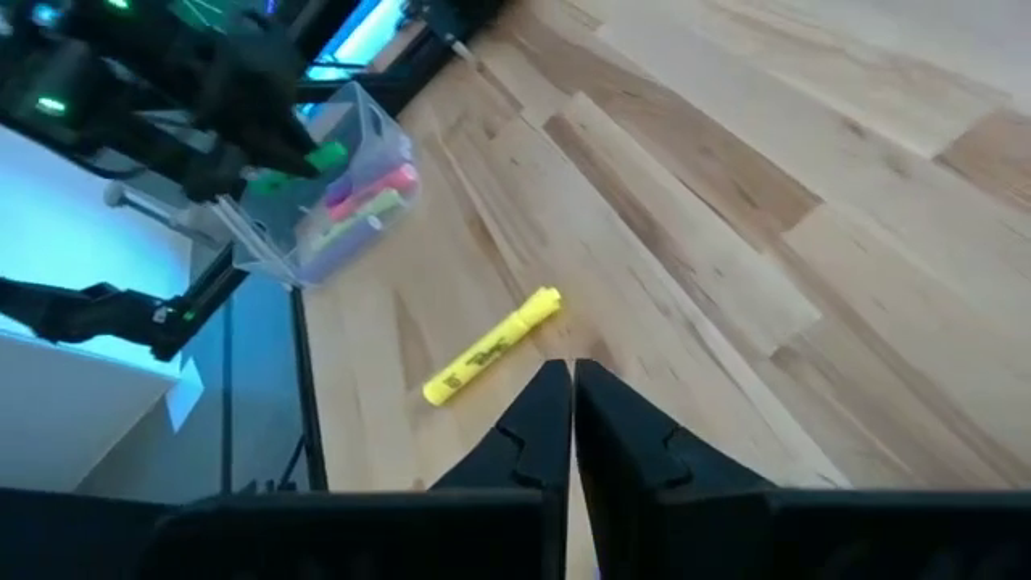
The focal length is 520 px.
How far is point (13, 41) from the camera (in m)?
0.33
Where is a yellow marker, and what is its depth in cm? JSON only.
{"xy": [542, 305], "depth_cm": 35.2}
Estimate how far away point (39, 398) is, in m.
2.67
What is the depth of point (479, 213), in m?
0.46
